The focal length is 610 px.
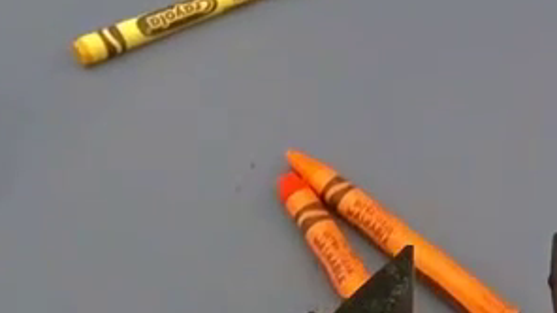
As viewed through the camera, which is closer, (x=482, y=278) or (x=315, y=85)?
(x=482, y=278)

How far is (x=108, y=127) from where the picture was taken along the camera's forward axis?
193mm

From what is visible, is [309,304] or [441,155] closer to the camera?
[309,304]

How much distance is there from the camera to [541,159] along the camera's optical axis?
0.180m

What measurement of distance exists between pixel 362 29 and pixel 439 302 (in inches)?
4.35

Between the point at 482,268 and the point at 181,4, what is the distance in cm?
13.4

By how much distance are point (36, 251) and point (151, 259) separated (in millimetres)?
27

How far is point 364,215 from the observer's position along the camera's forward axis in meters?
0.162

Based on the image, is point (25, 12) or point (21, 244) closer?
point (21, 244)

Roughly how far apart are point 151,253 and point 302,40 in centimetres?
9.3

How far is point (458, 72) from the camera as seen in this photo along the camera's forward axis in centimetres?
20.6

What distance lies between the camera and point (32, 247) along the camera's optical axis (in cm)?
16.7

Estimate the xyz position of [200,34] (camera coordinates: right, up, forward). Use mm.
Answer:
(-26, 42, 221)

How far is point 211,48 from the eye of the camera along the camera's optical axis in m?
0.216

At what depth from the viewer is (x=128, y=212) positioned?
0.173m

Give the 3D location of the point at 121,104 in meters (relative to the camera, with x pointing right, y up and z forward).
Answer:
(-0.046, 0.016, 0.199)

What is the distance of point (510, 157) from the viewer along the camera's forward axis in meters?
0.181

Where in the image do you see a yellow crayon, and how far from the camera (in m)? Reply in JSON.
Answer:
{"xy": [192, 12], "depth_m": 0.218}
